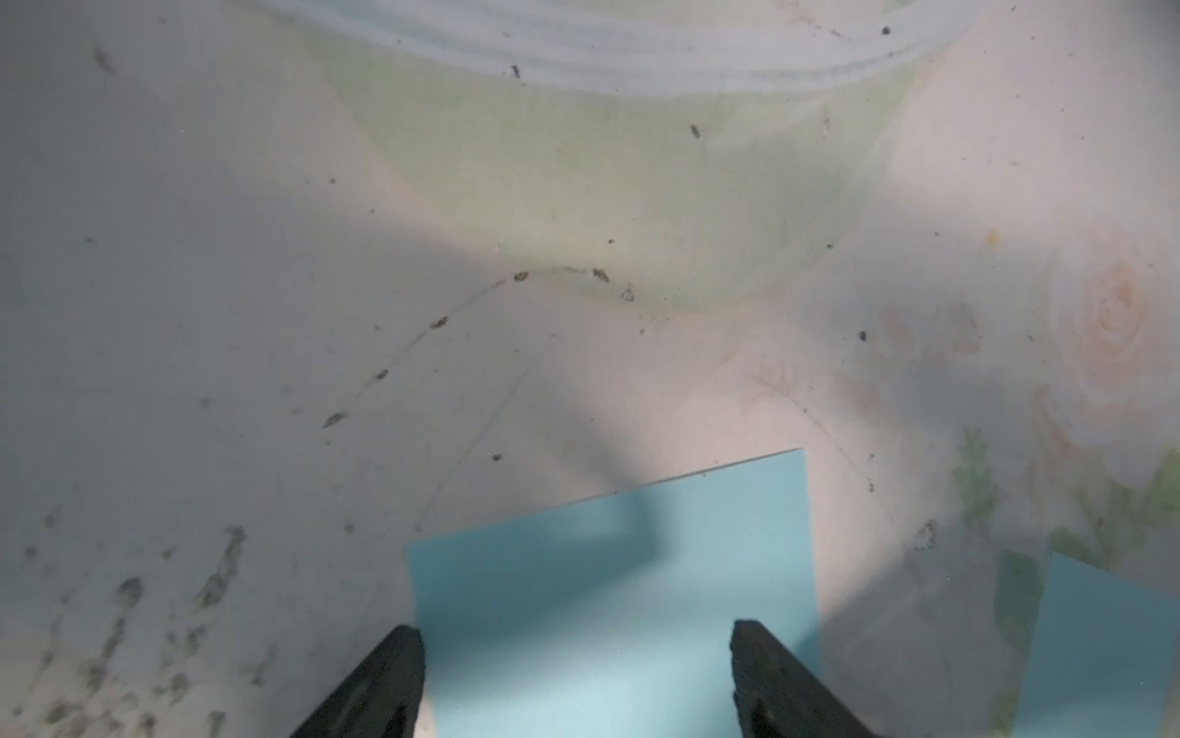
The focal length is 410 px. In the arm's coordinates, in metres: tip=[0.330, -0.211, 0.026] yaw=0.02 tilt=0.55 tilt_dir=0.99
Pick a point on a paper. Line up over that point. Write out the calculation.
Paper: pixel (579, 606)
Where the gripper would land: (560, 601)
Offset right in the picture ≈ 0.005 m
Offset up in the picture ≈ -0.002 m
Picture right, in the arm's axes = (cos(yaw), sin(yaw)) = (cos(0.02), sin(0.02)) = (1.000, 0.020)
Picture up, in the arm's axes = (-sin(yaw), cos(yaw)) = (-0.020, 1.000)
Move = offset right · picture right + offset up · picture up = 0.005 · (1.000, 0.020) + (-0.002) · (-0.020, 1.000) = (0.005, -0.002) m
Goal = tip + move = (0.330, -0.211) + (0.005, -0.002) = (0.335, -0.213) m
Distance to move = √(0.005² + (-0.002)²) = 0.005 m
Lined up to begin with (within 0.02 m)? 0.005 < 0.02, so yes
